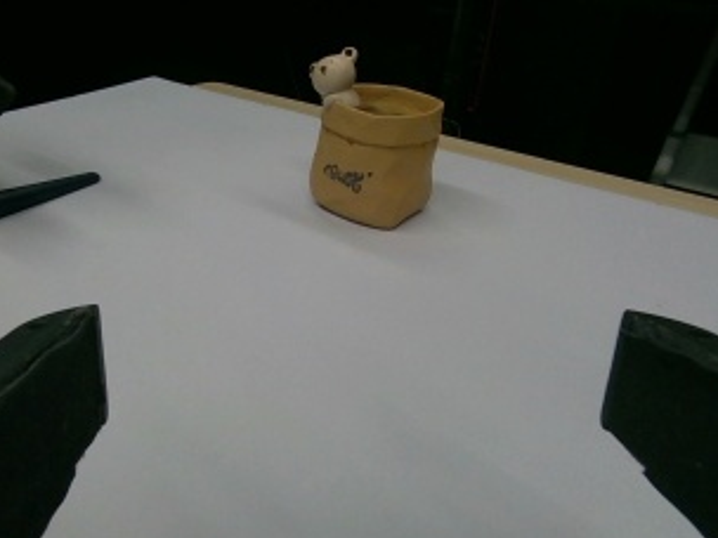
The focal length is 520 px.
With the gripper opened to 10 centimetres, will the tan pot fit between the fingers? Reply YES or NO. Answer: YES
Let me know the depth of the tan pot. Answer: Seen from the camera, the tan pot lies at a depth of 31.6 centimetres.
